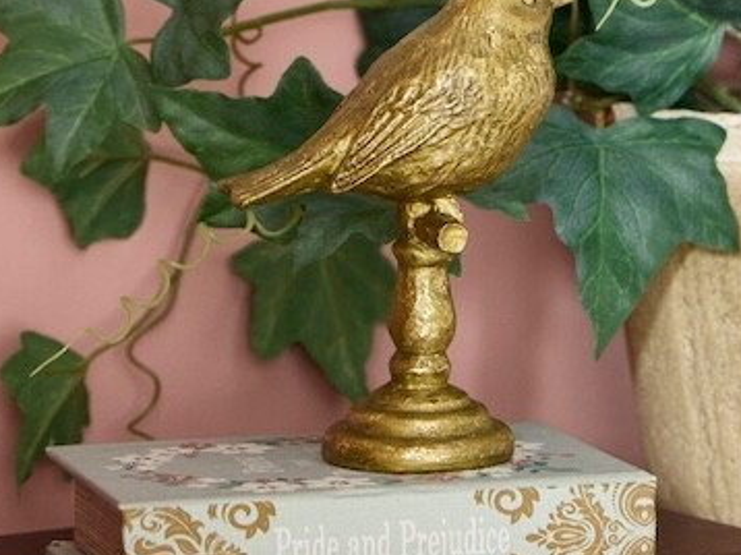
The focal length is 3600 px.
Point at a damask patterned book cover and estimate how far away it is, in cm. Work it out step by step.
Position in the image: (354, 522)
Edge pixels: (73, 518), (653, 522)
Size in pixels = √((653 − 73)² + (522 − 518)²) = 580 px
Physical size ≈ 18.7 cm
Distance from the camera = focal length × physical size ÷ size in pixels = 3600 × 18.7 ÷ 580 = 116.1 cm
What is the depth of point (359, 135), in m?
1.18
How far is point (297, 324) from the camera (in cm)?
136.2
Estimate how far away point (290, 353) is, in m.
1.38
